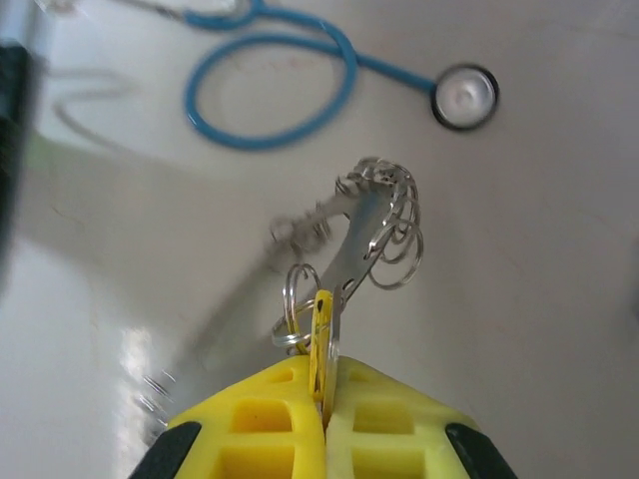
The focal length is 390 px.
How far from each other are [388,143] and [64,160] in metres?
0.222

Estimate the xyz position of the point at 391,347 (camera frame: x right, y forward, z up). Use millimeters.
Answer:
(41, 216, -60)

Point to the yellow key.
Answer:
(321, 334)

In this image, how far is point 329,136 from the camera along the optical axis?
27.6 cm

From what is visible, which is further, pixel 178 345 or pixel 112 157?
pixel 112 157

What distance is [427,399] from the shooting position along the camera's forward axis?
0.071 metres

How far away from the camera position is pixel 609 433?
20.0 cm

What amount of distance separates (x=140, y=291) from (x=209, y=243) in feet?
0.156

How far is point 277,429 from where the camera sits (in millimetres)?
73

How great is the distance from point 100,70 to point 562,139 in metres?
0.348

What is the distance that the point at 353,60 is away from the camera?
0.288 m

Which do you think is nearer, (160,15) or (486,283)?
(486,283)

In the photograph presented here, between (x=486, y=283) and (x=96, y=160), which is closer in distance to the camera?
(x=486, y=283)

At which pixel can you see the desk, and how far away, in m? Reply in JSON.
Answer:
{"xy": [519, 299], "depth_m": 0.229}

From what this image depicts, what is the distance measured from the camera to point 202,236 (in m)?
0.241

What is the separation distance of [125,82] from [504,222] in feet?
0.948

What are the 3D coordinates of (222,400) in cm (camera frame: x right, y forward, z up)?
(-1.7, 7.1, -2.9)

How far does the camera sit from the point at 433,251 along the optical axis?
0.241 m

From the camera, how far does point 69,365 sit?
208 mm
